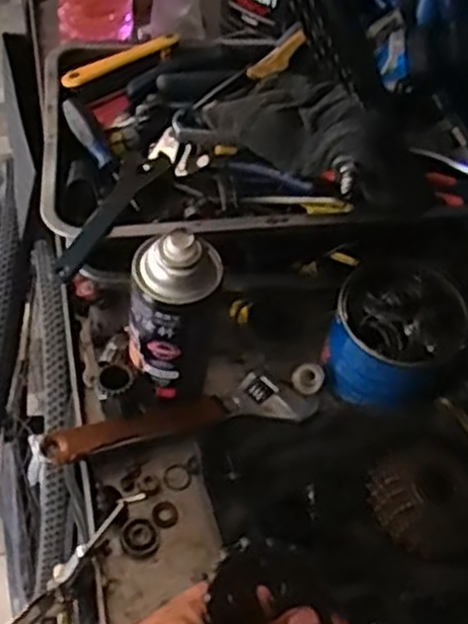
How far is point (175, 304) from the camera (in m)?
0.57
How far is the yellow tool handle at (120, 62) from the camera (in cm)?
78.6
